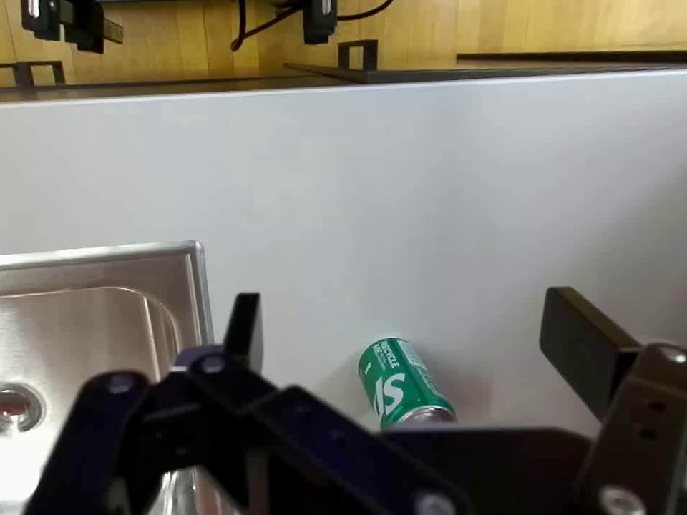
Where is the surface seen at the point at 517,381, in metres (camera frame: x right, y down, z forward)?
(0.168, 0.121, 0.527)

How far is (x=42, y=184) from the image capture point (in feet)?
1.229

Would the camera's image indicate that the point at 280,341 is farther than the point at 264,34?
No

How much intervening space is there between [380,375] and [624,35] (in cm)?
144.6

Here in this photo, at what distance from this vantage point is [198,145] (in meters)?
0.387

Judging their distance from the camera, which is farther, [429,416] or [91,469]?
[429,416]

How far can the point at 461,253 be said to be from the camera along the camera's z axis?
46.3 centimetres

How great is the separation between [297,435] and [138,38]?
130.6 centimetres

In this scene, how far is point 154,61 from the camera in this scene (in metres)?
1.204

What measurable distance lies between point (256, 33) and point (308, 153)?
3.135 feet

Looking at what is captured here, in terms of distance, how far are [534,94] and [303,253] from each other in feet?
0.728

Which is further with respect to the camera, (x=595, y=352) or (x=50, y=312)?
(x=50, y=312)

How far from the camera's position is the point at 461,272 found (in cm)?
47.0

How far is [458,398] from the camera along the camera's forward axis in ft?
1.712

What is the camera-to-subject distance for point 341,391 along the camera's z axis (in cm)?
49.3

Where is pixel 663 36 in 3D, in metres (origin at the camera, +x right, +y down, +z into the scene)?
(0.872, -0.607, 1.495)

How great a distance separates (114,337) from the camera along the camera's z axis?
0.502 meters
